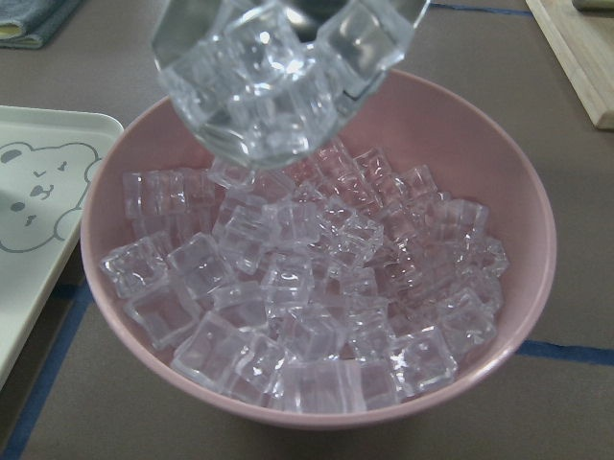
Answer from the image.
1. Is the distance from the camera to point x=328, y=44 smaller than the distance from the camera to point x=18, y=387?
Yes
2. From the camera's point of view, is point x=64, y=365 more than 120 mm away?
Yes
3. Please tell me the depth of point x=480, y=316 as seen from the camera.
195 mm
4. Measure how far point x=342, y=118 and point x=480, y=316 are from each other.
105 mm
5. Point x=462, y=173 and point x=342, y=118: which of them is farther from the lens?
Point x=462, y=173
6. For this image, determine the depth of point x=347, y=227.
247 mm
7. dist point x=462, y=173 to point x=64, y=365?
242 mm
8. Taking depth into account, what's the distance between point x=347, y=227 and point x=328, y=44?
109 mm
